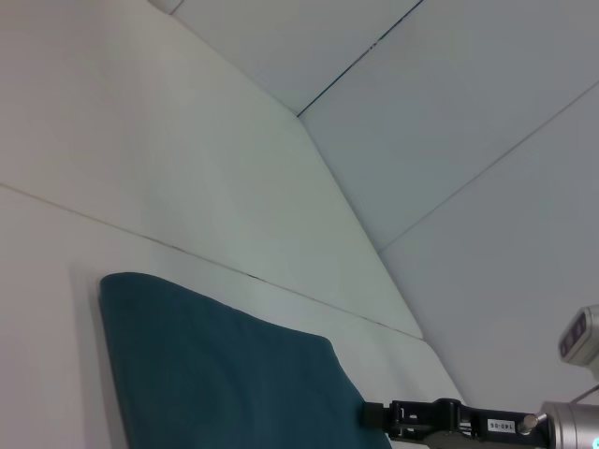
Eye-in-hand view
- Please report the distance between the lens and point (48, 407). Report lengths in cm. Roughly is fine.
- Point (48, 407) sits about 30 centimeters away.
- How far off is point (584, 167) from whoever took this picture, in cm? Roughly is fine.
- Maybe 89 centimeters.
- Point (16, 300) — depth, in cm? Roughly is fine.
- Maybe 33 centimeters.
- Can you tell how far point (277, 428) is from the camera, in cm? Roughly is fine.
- Roughly 45 centimeters from the viewpoint.
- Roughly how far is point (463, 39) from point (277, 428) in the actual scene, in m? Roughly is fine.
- Approximately 0.86 meters.
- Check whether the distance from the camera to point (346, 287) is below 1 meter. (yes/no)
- yes
